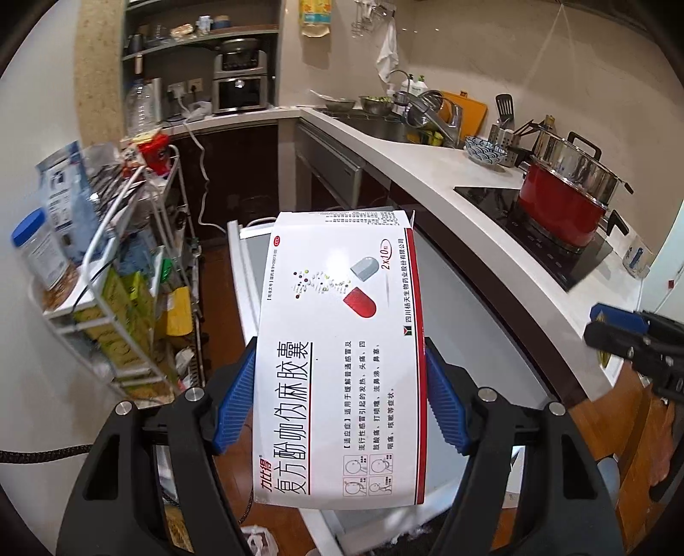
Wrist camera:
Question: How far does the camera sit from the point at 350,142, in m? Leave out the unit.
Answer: 0.699

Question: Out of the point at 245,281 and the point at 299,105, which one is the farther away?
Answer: point at 299,105

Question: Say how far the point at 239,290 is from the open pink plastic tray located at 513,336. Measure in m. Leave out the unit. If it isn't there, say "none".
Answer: none

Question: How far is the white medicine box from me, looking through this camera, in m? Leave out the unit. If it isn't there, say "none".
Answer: 0.099

